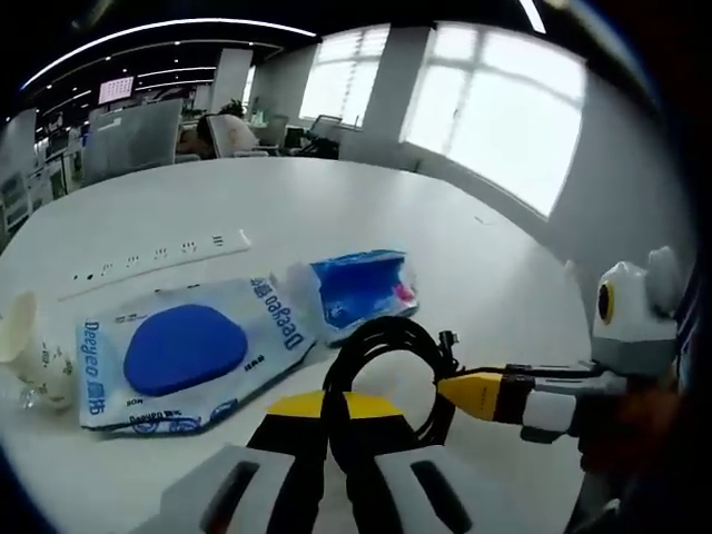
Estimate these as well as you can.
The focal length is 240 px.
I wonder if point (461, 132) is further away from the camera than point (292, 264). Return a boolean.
true
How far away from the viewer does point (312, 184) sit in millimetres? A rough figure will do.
567 mm
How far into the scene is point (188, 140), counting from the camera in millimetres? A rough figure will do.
1876 mm
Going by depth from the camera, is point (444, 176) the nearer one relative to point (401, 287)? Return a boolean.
false
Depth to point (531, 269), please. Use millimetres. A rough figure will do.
540 mm
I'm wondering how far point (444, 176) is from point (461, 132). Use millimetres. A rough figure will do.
503 mm
